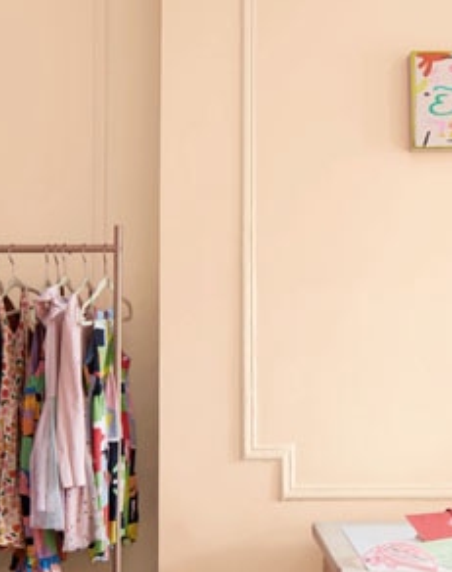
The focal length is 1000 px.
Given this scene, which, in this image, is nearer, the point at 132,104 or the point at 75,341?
the point at 75,341

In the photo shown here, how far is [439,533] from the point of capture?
2765mm

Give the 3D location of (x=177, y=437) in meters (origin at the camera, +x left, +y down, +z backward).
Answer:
(0.15, 0.48, -3.13)

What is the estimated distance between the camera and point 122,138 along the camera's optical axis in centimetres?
340

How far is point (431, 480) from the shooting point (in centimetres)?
313

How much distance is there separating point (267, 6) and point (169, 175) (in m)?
0.62

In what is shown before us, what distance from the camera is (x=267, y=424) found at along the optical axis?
3129 millimetres

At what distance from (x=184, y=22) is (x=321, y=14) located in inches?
17.1

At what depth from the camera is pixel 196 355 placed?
3143mm

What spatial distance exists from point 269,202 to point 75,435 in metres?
0.96

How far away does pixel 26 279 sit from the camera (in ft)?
11.1

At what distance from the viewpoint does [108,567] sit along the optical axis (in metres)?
3.33

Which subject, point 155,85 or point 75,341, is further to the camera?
point 155,85

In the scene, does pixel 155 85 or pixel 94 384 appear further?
pixel 155 85

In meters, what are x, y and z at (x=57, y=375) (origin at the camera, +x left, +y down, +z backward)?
(0.48, 0.25, -2.84)

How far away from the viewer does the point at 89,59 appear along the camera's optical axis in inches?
134

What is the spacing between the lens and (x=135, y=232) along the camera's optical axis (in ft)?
11.1

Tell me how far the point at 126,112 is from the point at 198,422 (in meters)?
1.08

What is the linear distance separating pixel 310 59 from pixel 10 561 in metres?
1.89

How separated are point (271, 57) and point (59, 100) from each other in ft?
2.43

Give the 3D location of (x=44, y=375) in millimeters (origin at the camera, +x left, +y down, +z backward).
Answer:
(529, 259, -2892)
